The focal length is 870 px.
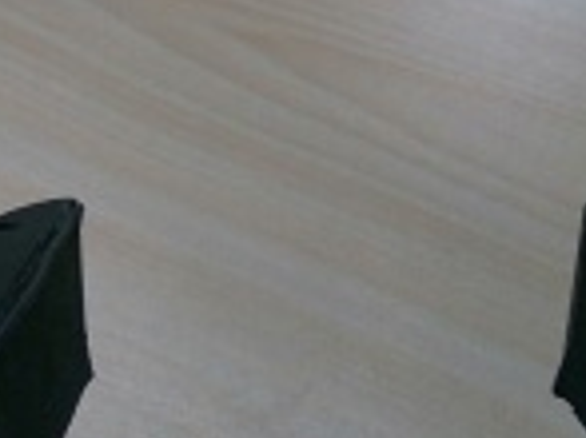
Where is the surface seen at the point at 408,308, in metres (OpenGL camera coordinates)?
(0.022, -0.017, -0.169)

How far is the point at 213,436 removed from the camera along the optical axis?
0.501 feet

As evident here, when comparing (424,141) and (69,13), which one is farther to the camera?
(69,13)

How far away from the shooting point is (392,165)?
189 mm

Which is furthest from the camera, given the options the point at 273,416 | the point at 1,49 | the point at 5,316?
the point at 1,49

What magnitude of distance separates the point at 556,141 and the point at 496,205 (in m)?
0.023

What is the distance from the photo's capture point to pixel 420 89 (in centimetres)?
20.2

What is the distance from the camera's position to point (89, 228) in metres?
0.177

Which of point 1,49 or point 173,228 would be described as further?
point 1,49

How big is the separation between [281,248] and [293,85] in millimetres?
45

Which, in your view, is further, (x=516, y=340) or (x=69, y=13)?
(x=69, y=13)

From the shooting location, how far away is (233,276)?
0.171m

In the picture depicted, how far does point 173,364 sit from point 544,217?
0.082 m

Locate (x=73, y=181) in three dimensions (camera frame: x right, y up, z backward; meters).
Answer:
(-0.047, 0.008, -0.184)

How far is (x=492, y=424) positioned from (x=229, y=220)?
6.5 cm

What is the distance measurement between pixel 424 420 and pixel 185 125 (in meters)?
0.083

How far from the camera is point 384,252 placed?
17.6cm

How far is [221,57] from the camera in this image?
0.206 metres

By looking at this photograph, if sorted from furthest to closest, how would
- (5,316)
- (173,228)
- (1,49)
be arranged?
1. (1,49)
2. (173,228)
3. (5,316)

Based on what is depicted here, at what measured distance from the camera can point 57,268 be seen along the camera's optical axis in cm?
8.7

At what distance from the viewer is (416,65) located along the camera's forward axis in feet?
0.677

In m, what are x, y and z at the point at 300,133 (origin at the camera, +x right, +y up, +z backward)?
(0.002, 0.019, -0.193)

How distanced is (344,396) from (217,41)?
9.5 centimetres
